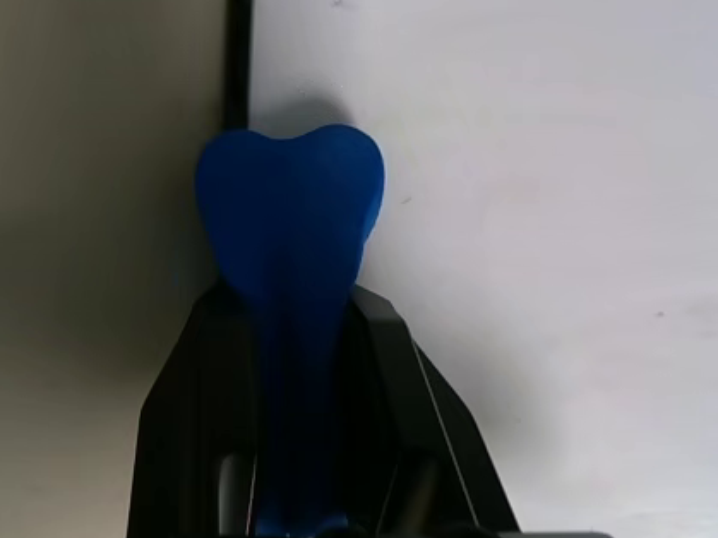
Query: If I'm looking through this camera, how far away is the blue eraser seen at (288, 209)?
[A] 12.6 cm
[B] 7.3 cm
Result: [A]
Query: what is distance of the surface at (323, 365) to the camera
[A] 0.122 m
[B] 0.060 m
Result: [A]
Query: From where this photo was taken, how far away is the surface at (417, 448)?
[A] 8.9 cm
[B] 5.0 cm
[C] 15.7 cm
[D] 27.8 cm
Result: [A]
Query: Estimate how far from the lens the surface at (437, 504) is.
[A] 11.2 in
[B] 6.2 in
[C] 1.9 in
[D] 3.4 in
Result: [D]
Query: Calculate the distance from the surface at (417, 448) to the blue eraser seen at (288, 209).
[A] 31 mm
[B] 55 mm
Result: [B]
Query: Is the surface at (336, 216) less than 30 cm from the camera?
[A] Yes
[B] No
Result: [A]
